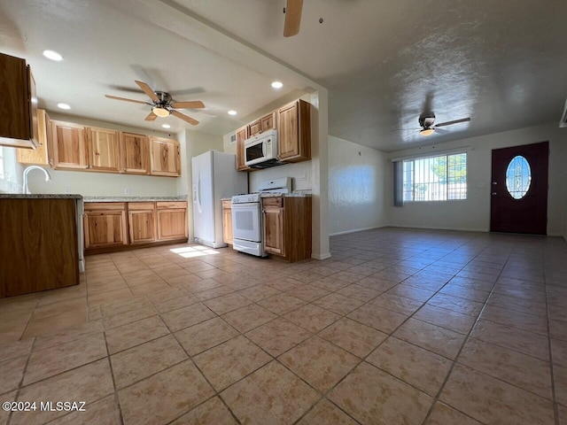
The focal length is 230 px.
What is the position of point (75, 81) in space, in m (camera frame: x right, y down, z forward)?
(-2.67, -1.69, 2.96)

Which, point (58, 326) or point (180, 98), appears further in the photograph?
point (180, 98)

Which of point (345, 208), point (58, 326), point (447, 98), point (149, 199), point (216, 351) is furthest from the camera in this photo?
point (345, 208)

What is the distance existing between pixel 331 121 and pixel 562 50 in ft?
9.55

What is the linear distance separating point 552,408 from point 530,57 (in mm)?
3486

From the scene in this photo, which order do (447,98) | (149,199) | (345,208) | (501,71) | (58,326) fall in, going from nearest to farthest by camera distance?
(58,326) → (501,71) → (447,98) → (149,199) → (345,208)

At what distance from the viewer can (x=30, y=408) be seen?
90cm

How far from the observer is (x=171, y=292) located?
2.08 m

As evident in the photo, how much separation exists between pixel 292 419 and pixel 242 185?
13.2 ft

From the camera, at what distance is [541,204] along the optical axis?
4.94 m

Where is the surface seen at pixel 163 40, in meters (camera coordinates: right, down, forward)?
(-1.16, -1.66, 2.23)

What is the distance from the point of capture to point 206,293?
203cm

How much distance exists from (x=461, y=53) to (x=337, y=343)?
3.20 m

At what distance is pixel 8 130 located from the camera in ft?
6.88

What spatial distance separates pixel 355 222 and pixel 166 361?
5.69m

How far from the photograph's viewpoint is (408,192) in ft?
22.9

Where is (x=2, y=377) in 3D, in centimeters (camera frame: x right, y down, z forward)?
(-130, 76, 107)

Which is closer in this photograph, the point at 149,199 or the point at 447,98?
the point at 447,98

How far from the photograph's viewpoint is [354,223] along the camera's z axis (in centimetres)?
620

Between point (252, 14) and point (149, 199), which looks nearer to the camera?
point (252, 14)

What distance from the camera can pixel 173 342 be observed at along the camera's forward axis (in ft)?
4.34

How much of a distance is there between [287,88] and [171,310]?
3012mm

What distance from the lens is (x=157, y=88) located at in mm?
3160
